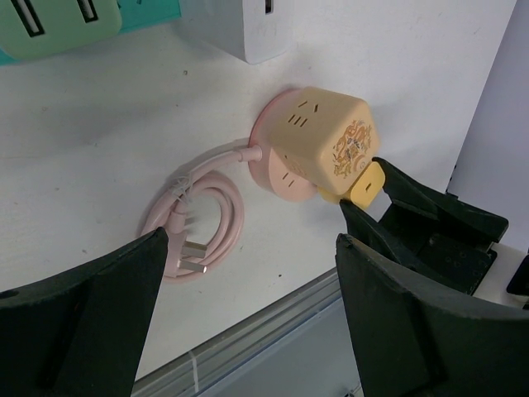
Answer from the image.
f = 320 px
Suppose the robot spins its wrist half a turn around the camera's viewing axis. Would the teal power strip then appear right or left of the white charger block at pixel (252, 29)? Answer: right
If a robot asked for the rightmost of the teal power strip and the yellow plug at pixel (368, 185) picked the teal power strip, did it make a mistake? Answer: yes
In a depth image where larger numbers mean farther from the camera, which would have the larger value, the yellow plug or the teal power strip? Answer: the yellow plug
Panning which way, right or left, would be a mistake if you want the yellow plug centred in the shot? Answer: left
